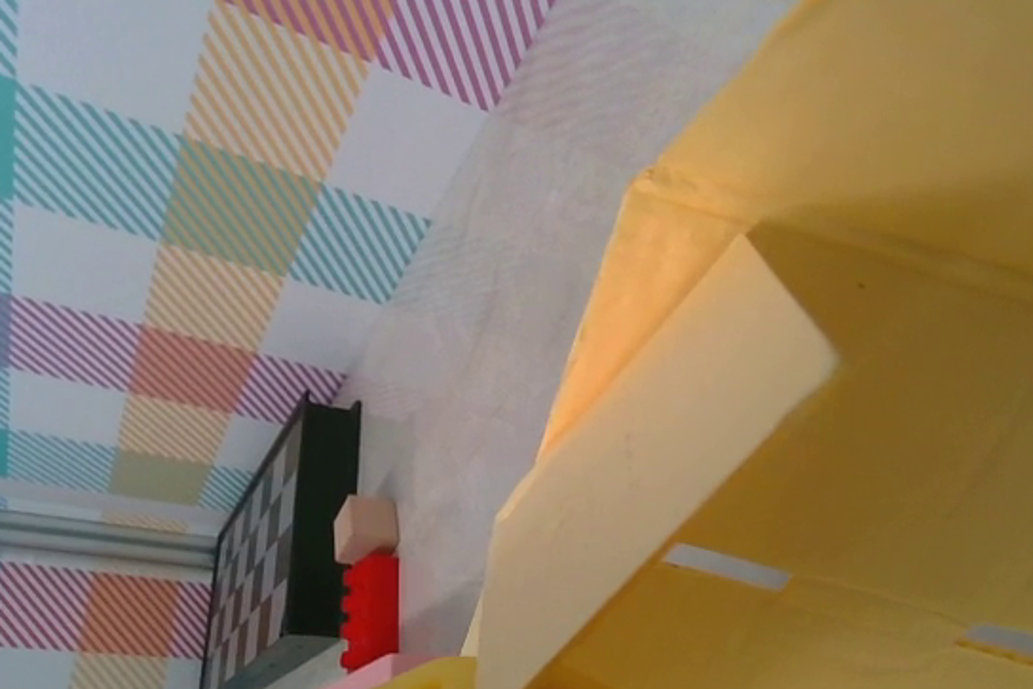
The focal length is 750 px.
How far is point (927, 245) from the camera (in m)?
0.08
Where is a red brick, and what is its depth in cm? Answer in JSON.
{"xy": [371, 608], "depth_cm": 41.9}
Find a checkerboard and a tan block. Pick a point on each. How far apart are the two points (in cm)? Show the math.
Checkerboard: pixel (280, 566), depth ≈ 53.4 cm
Tan block: pixel (371, 522), depth ≈ 44.4 cm
Offset across the image ≈ 9.0 cm
Depth offset = 53.4 - 44.4 = 9.0 cm
Total distance = √(offset across the image² + depth offset²) = √(9.0² + 9.0²) = 12.7 cm
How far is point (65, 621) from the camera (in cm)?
74.6
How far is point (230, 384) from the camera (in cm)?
62.7
